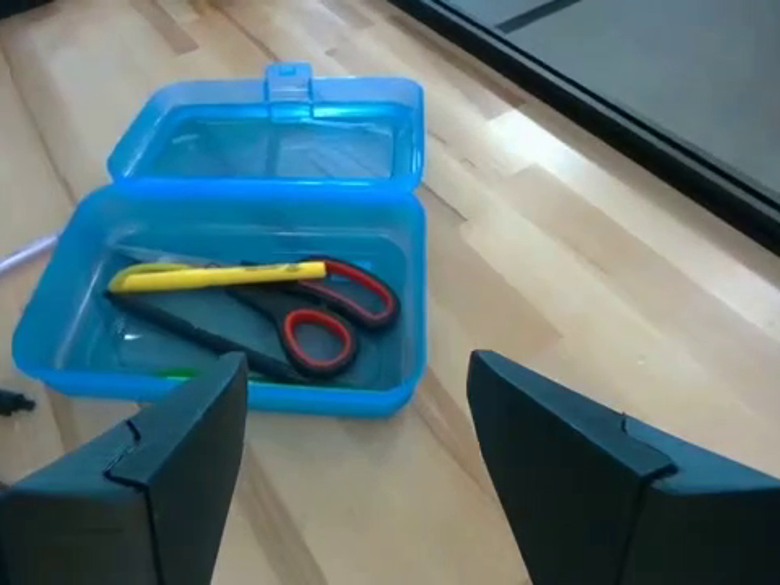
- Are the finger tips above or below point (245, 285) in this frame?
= Below
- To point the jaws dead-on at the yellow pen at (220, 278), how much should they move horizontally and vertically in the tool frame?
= Left by 0.070 meters and down by 0.048 meters
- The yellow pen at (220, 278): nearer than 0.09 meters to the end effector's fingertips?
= No
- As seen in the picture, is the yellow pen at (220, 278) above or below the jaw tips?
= Above
